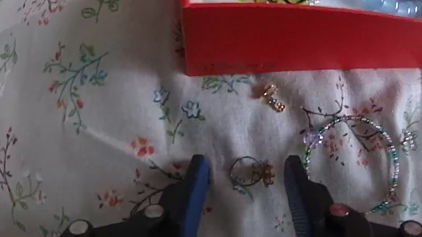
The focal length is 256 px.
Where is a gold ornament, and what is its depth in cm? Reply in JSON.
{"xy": [253, 172], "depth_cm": 12.5}
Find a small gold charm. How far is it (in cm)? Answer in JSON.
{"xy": [269, 97], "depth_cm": 13.8}
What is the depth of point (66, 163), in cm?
10.7
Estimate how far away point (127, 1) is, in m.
0.13
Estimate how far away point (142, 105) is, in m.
0.12
